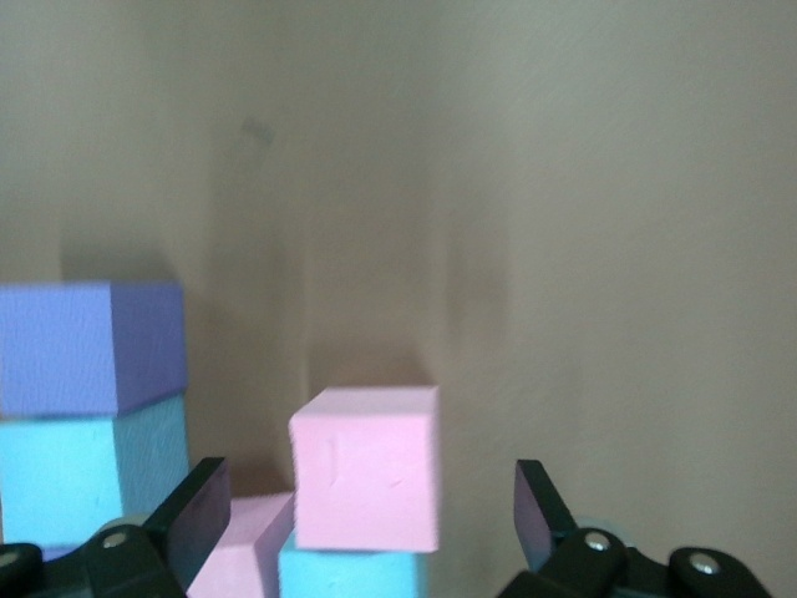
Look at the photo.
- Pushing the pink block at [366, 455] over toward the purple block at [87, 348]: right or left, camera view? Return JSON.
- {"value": "left"}
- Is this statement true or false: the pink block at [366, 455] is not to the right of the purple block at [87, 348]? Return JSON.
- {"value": "false"}
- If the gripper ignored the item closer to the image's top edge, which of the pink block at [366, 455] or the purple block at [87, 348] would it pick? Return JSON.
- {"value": "the pink block"}
